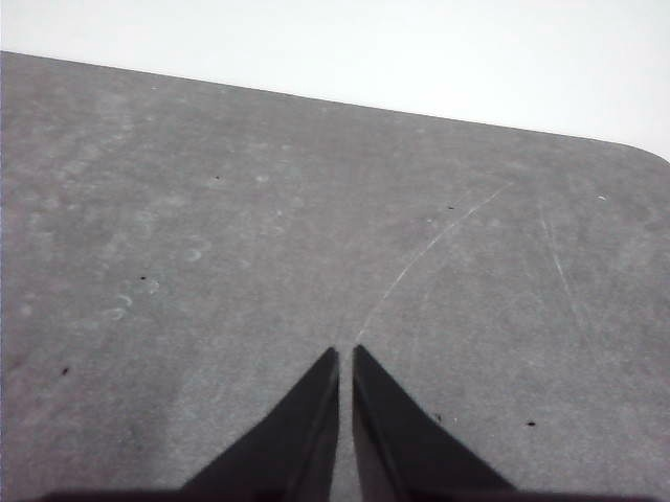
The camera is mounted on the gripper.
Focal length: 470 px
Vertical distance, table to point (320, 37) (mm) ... 89
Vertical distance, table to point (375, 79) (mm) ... 49
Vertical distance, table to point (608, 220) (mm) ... 0
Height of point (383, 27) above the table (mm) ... 115
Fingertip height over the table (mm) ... 118
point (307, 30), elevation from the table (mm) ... 96
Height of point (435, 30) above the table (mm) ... 123
